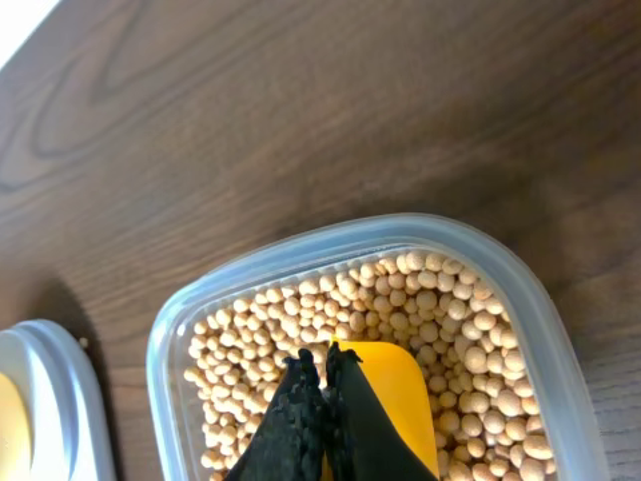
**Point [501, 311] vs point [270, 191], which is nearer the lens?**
point [501, 311]

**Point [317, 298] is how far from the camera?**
17 cm

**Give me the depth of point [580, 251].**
17 cm

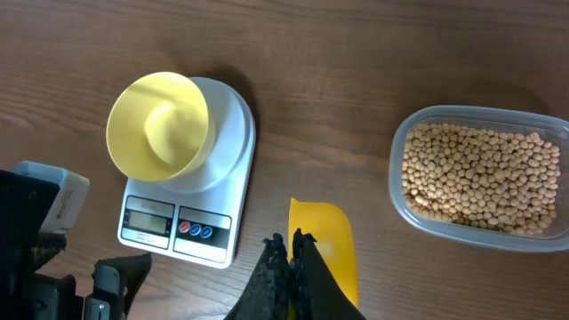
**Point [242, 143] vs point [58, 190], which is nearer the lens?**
point [58, 190]

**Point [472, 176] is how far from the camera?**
26 cm

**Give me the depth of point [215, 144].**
33 cm

